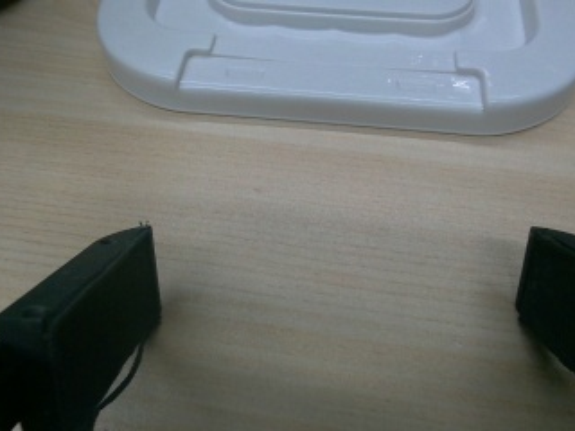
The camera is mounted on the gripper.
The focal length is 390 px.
[request] Are the camera and pixel x=500, y=313 separated by more than 20 centimetres?
[reply] Nope
[request] I'm trying to figure out how much farther back pixel x=513, y=131 is than pixel x=168, y=320. Any idea (centimetres)? No need to be exact.
[reply] ~2 centimetres
[request] Does the lid at x=344, y=54 sit beyond the 20 centimetres mark from the camera?
[reply] Nope
[request] camera to pixel x=518, y=153 distance pls
I need it in centimetres. No need to be exact.
[reply] ~12 centimetres
[request] farther from camera: pixel x=110, y=38 than pixel x=216, y=397?
[reply] Yep
[request] Please report the distance between the lens and pixel x=133, y=306. I need it in centimetres. No need to be exact.
[reply] ~7 centimetres
[request] Could you work out the distance between the lid at x=344, y=54 and pixel x=110, y=38 (centimetres)? No need to be exact.
[reply] ~8 centimetres
